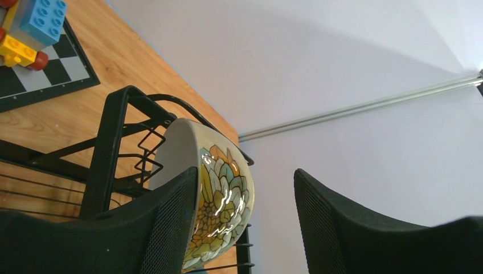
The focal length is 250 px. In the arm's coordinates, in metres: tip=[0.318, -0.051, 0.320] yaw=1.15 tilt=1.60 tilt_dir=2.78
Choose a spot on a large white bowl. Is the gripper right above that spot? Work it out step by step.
Large white bowl: at (195, 146)
Spot straight below the gripper: (223, 175)
Offset right in the image ≈ -0.016 m
Offset up in the image ≈ 0.015 m
Image right, in the arm's axes = (cos(yaw), sin(yaw)) = (cos(1.15), sin(1.15)) = (0.408, 0.913)
Image up, in the arm's axes = (-sin(yaw), cos(yaw)) = (-0.913, 0.408)
Move = offset right · image right + offset up · image up = -0.016 · (0.408, 0.913) + 0.015 · (-0.913, 0.408) = (-0.020, -0.008) m
Goal = tip + move = (0.318, -0.051) + (-0.020, -0.008) = (0.298, -0.059) m
Length of the move = √((-0.020)² + (-0.008)²) = 0.022 m
Lined up (within 0.02 m)? 0.022 ≥ 0.02, so no
